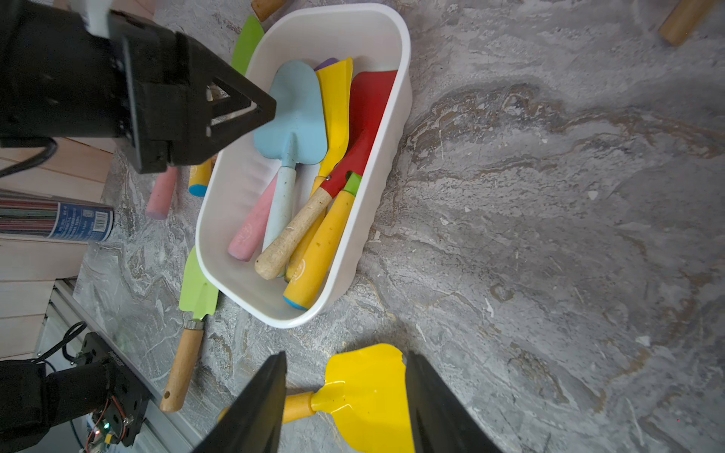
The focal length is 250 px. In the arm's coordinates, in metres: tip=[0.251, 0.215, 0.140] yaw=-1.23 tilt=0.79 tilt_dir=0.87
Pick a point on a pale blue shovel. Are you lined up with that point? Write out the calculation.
Pale blue shovel: pixel (290, 139)
Going straight down, the gripper lands at: (420, 319)
Offset right in the image ≈ -0.112 m
Offset up in the image ≈ 0.157 m
Image right, in the arm's axes = (cos(yaw), sin(yaw)) = (cos(-1.23), sin(-1.23)) = (0.334, -0.942)
Image up, in the arm's axes = (-sin(yaw), cos(yaw)) = (0.942, 0.334)
Move = offset right * image right + offset up * image up = -0.112 * (0.334, -0.942) + 0.157 * (0.942, 0.334) = (0.110, 0.158) m
New position = tip + move = (0.251, 0.215) + (0.110, 0.158) = (0.361, 0.373) m
Length of the move = sqrt(0.110^2 + 0.158^2) = 0.193 m
Lined up (within 0.02 m)? 0.193 >= 0.02, so no
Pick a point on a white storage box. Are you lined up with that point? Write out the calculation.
White storage box: pixel (363, 30)
Going straight down, the gripper lands at: (420, 319)
Offset right in the image ≈ -0.025 m
Offset up in the image ≈ 0.220 m
Image right, in the arm's axes = (cos(yaw), sin(yaw)) = (cos(-1.23), sin(-1.23)) = (0.334, -0.942)
Image up, in the arm's axes = (-sin(yaw), cos(yaw)) = (0.942, 0.334)
Move = offset right * image right + offset up * image up = -0.025 * (0.334, -0.942) + 0.220 * (0.942, 0.334) = (0.199, 0.097) m
New position = tip + move = (0.251, 0.215) + (0.199, 0.097) = (0.450, 0.312) m
Length of the move = sqrt(0.199^2 + 0.097^2) = 0.221 m
Lined up (within 0.02 m)? 0.221 >= 0.02, so no
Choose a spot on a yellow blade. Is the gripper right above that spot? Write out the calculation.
Yellow blade: pixel (333, 76)
Going straight down, the gripper lands at: (420, 319)
Offset right in the image ≈ -0.061 m
Offset up in the image ≈ 0.202 m
Image right, in the arm's axes = (cos(yaw), sin(yaw)) = (cos(-1.23), sin(-1.23)) = (0.334, -0.942)
Image up, in the arm's axes = (-sin(yaw), cos(yaw)) = (0.942, 0.334)
Move = offset right * image right + offset up * image up = -0.061 * (0.334, -0.942) + 0.202 * (0.942, 0.334) = (0.170, 0.125) m
New position = tip + move = (0.251, 0.215) + (0.170, 0.125) = (0.421, 0.340) m
Length of the move = sqrt(0.170^2 + 0.125^2) = 0.211 m
Lined up (within 0.02 m)? 0.211 >= 0.02, so no
